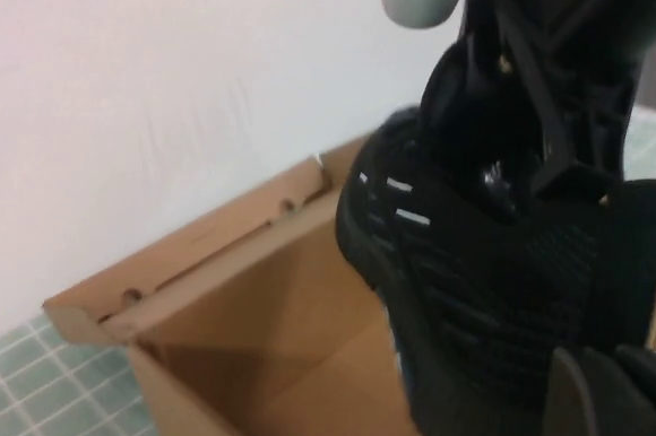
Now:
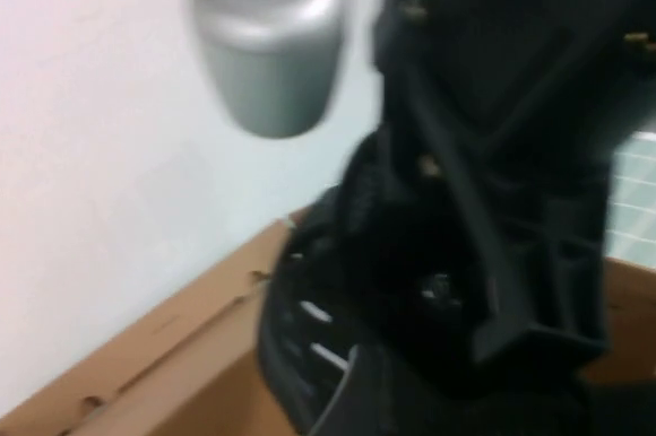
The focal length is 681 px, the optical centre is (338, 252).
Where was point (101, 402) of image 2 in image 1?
[141, 295]
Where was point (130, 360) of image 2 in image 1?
[169, 263]
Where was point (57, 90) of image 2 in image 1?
[130, 11]
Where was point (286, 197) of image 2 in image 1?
[318, 141]
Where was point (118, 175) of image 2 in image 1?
[173, 97]
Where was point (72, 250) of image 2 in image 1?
[126, 160]
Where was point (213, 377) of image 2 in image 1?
[252, 265]
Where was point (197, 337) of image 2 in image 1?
[229, 250]
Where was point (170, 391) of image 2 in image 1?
[212, 276]
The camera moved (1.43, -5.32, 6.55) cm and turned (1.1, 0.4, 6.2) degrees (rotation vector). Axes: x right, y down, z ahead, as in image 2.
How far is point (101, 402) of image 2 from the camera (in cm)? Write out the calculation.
Match in image 1: (141, 295)
Lens distortion: small
Without the rotation = (141, 295) rotated by (-1.1, -0.4, -6.2) degrees = (142, 330)
Disparity in y = 330 - 402 = -72 px
Pixels from centre = 330 - 252 = 78 px
Depth = (focal length * move down - pixels from centre * move ahead) / disparity = (681 * (-5.32) - 78 * 6.55) / (-72) = (-3622.92 - 510.9) / (-72) = -4133.82 / (-72) = 57.4 cm
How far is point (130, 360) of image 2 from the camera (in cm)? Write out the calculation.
Match in image 1: (169, 263)
Lens distortion: small
Without the rotation = (169, 263) rotated by (-1.1, -0.4, -6.2) degrees = (167, 295)
Disparity in y = 295 - 360 = -65 px
Pixels from centre = 295 - 252 = 43 px
Depth = (focal length * move down - pixels from centre * move ahead) / disparity = (681 * (-5.32) - 43 * 6.55) / (-65) = (-3622.92 - 281.65) / (-65) = -3904.57 / (-65) = 60.1 cm
